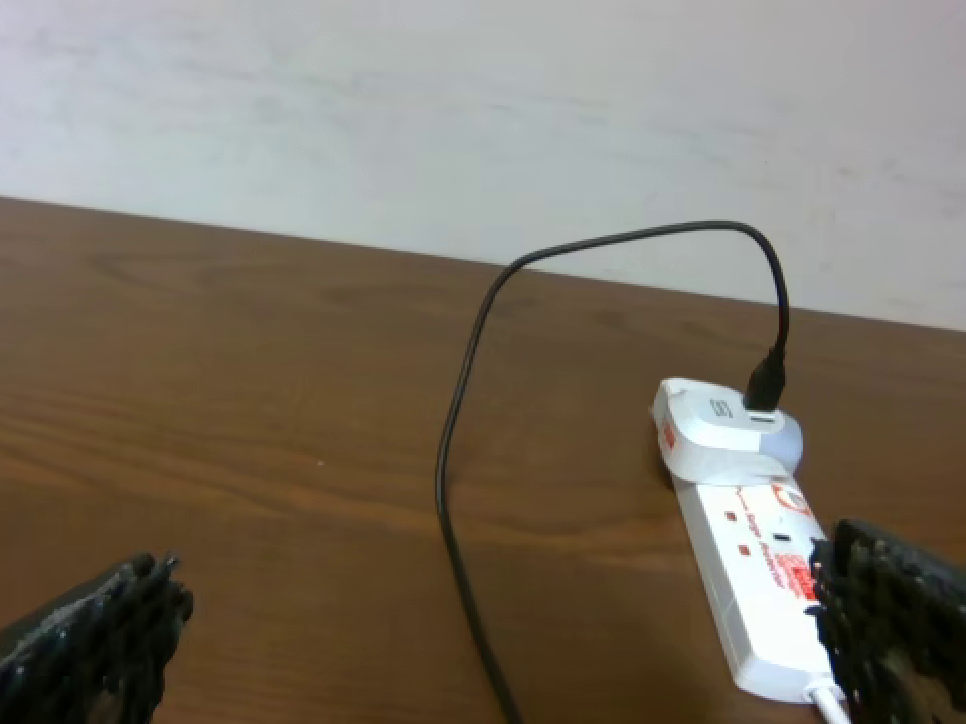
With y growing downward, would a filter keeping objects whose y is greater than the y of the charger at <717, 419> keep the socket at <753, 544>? yes
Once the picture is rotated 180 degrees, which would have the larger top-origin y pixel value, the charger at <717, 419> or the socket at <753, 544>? the charger
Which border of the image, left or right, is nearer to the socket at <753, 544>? right
